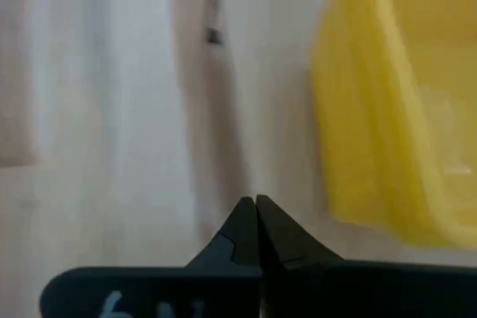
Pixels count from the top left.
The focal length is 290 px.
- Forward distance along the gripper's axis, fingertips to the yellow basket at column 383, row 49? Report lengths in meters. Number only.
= 0.016
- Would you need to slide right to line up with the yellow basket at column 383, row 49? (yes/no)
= yes
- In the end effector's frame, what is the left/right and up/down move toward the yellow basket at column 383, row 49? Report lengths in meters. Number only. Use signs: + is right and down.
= [0.049, -0.058]
